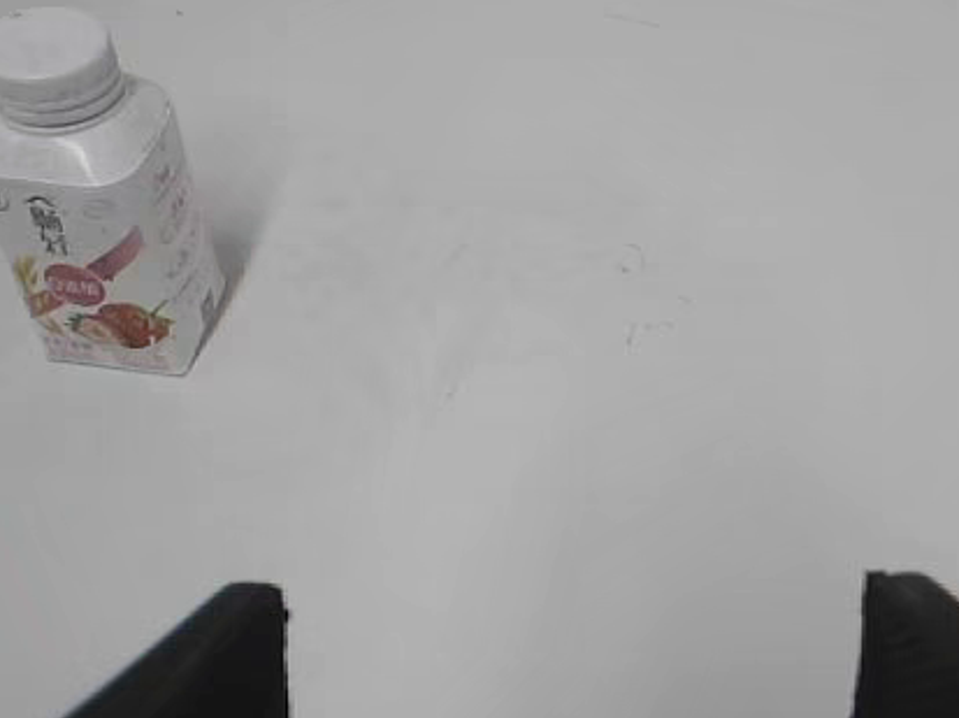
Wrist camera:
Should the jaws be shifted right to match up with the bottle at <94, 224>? no
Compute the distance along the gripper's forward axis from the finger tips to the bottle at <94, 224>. That'd be 27.2 centimeters.
